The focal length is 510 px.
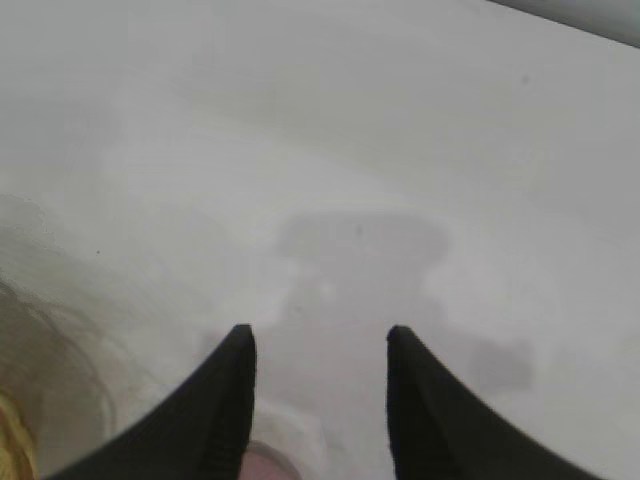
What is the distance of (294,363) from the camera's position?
0.274 meters

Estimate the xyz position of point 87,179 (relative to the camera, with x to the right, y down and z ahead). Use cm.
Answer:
(-13.7, -2.9, 29.9)

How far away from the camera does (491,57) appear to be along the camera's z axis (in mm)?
295

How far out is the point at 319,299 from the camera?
0.916 ft

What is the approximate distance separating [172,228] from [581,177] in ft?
0.743

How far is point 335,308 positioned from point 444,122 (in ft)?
0.396

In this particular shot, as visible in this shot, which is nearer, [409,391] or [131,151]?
[409,391]

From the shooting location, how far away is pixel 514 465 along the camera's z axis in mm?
69

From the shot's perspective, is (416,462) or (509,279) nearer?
(416,462)

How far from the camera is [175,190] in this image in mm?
295

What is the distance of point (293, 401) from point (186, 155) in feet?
0.492

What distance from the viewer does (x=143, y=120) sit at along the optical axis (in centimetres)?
30.2

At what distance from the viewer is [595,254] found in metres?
0.272

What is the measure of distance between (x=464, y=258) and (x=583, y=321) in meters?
0.067

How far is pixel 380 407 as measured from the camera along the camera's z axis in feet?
0.880

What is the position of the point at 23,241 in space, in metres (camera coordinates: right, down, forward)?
(-0.171, 0.007, 0.296)

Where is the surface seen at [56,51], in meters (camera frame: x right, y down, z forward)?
(-0.161, -0.108, 0.313)

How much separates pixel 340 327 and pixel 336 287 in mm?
21

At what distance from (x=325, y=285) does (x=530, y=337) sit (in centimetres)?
11.0

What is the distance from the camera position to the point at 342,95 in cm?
29.6
